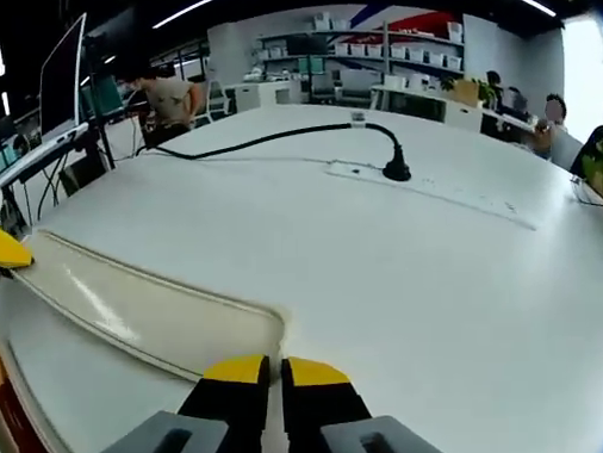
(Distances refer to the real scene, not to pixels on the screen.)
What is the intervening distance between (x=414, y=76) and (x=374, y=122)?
2346 mm

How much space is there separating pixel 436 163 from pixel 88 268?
473mm

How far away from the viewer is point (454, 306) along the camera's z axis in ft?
0.47

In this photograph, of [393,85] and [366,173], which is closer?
[366,173]

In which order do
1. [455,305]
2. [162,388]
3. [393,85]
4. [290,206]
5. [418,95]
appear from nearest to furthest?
[162,388]
[455,305]
[290,206]
[418,95]
[393,85]

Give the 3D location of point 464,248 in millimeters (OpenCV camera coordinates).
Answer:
(147, 17, 192)

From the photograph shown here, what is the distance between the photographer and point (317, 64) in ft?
10.11

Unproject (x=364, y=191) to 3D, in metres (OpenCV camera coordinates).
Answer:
(0.071, -0.040, 0.279)

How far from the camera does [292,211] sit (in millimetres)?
244

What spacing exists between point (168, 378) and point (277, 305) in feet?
0.26

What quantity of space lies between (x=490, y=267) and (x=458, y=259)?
0.112 feet

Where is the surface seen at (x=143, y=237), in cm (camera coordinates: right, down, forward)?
(-15.7, 0.9, 21.6)

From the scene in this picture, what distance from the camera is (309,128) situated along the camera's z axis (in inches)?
12.68

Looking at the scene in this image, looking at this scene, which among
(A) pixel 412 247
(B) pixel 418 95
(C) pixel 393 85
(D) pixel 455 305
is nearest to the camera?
(D) pixel 455 305

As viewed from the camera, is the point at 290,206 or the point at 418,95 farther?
the point at 418,95

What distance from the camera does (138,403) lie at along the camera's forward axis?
8.8 centimetres

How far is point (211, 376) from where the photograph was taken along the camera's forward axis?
0.08m

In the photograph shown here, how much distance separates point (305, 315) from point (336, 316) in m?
0.02

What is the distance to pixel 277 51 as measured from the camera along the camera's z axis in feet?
13.58

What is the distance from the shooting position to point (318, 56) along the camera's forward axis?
3.01 meters

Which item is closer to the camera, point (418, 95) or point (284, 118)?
point (284, 118)

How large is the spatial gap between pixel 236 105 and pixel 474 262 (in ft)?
11.28

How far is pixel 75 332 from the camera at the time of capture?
4.67 inches
